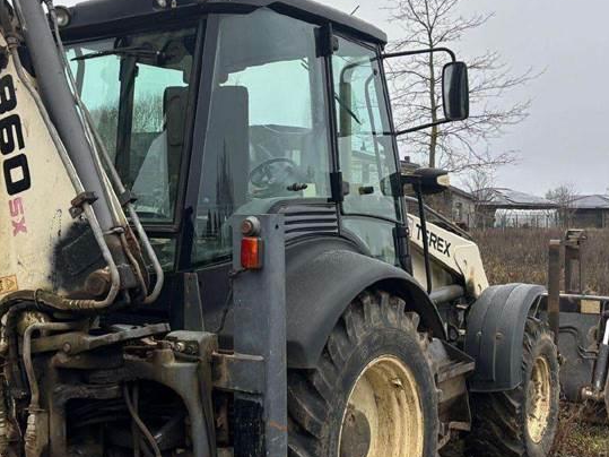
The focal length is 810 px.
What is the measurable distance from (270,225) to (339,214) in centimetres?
121

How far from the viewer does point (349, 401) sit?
11.8ft

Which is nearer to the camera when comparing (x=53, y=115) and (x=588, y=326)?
(x=53, y=115)

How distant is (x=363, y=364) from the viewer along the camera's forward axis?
3.54m

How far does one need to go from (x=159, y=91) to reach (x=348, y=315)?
135 cm

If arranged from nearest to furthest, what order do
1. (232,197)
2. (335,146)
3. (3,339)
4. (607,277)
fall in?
(3,339) → (232,197) → (335,146) → (607,277)

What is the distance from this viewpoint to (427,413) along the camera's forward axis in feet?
13.2

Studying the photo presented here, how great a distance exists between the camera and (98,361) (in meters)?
3.04

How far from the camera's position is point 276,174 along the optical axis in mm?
3863

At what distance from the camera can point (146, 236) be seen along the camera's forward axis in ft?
10.4

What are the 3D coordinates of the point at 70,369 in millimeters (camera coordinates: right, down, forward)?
(-880, 530, 3000)

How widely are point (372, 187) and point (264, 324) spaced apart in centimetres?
181

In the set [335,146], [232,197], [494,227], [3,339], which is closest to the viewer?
[3,339]

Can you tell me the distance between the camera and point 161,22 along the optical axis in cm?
363

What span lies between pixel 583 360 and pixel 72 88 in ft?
16.4

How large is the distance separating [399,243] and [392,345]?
4.24 feet

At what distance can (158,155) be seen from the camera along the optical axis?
3.60 m

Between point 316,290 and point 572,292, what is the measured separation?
15.7 feet

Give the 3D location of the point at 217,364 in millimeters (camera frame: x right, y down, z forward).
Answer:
(-338, 523, 3128)

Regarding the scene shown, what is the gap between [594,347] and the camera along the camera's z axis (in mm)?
6671

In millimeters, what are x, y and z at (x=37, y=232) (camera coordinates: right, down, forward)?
(-1018, 17, 3008)

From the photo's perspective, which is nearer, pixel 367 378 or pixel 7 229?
pixel 7 229
